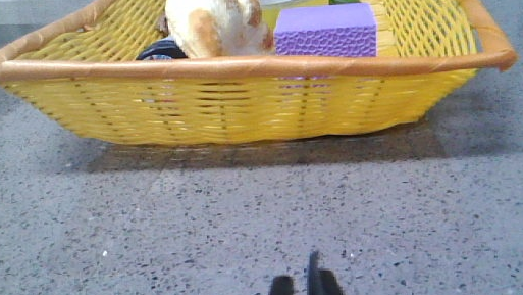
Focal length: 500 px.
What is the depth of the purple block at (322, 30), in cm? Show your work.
Physical size ≈ 5.9 cm
Endpoints: (275, 30), (377, 30)
Size in the image = 377 - 275 = 102 px
Distance from the camera = focal length * physical size / size in the image = 500 * 5.9 / 102 = 28.9 cm
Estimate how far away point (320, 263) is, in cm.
22.4
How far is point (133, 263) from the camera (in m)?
0.231
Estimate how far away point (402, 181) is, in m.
0.277
